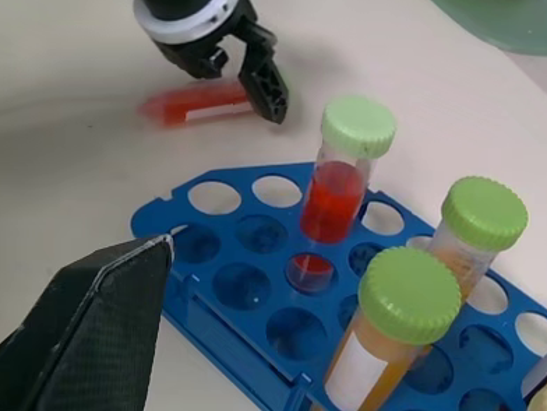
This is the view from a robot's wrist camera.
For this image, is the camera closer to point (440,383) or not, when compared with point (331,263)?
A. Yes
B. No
A
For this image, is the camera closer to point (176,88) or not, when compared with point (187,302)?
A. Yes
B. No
B
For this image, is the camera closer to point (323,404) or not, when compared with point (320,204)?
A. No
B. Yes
B
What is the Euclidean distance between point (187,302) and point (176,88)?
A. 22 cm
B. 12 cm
A
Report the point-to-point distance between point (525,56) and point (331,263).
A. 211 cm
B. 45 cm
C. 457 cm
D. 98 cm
B
